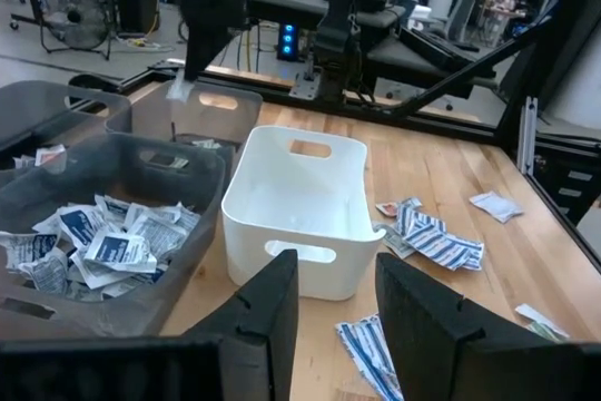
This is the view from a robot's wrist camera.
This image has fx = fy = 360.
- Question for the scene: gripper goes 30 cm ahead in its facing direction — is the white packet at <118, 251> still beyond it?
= no
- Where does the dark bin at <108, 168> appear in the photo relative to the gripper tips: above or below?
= above
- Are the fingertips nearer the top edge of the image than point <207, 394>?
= yes
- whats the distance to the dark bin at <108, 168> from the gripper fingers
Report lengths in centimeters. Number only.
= 33.2
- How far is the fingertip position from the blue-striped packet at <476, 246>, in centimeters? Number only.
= 30.5
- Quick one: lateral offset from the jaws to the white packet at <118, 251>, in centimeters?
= left 15.3
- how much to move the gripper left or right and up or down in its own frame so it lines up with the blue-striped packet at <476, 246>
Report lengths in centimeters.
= right 16.2, down 11.1
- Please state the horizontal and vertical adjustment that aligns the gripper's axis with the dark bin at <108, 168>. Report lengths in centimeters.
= left 21.2, down 3.4
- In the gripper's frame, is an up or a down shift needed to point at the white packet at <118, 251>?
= down
